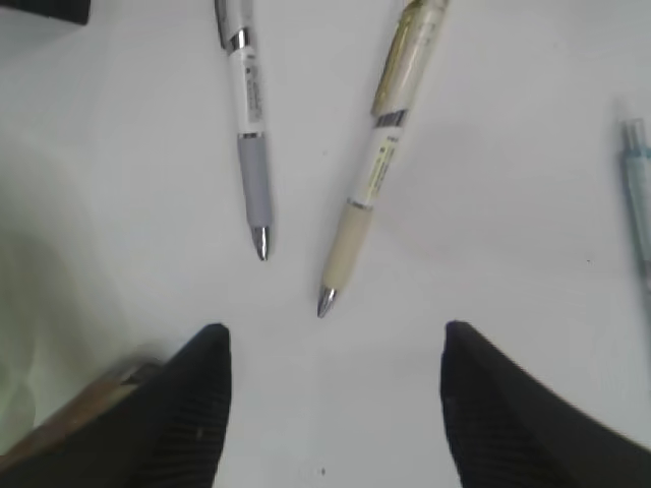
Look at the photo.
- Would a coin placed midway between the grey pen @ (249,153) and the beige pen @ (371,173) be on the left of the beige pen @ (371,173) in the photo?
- Yes.
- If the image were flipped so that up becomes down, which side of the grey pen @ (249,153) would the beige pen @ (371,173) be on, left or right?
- Right.
